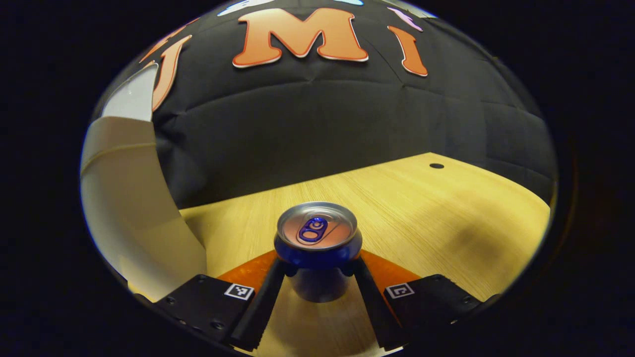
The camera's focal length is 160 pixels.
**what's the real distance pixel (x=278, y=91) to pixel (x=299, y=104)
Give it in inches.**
2.7 inches.

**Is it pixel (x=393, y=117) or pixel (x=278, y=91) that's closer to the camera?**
Pixel (x=278, y=91).

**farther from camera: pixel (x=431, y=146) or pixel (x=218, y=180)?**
Pixel (x=431, y=146).

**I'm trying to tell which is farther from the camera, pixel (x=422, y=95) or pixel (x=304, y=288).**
Pixel (x=422, y=95).

